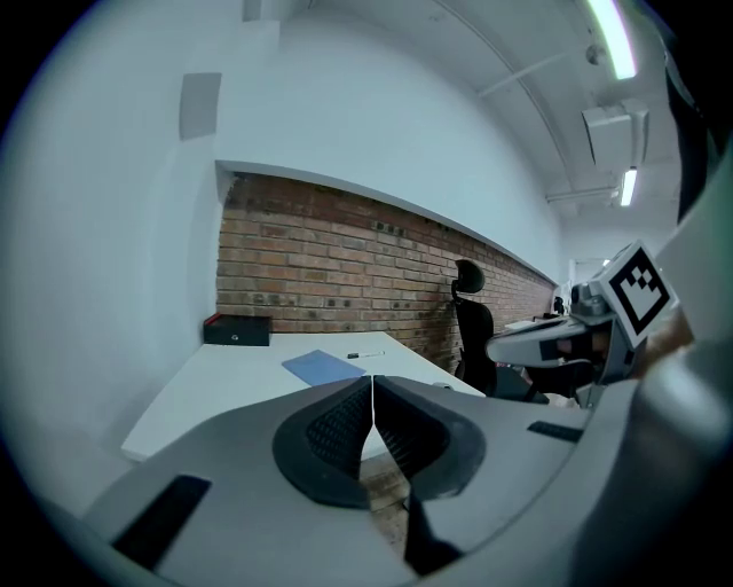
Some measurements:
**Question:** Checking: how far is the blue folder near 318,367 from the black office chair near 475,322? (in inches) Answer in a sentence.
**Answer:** The real-world distance between the blue folder near 318,367 and the black office chair near 475,322 is approximately 29.8 inches.

